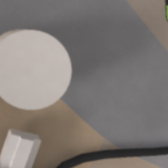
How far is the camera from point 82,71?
12.0cm

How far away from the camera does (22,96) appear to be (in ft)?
0.293

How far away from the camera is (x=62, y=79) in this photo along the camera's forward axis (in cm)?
9.3

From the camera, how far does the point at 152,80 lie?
133 mm

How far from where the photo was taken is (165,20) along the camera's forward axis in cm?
12.9
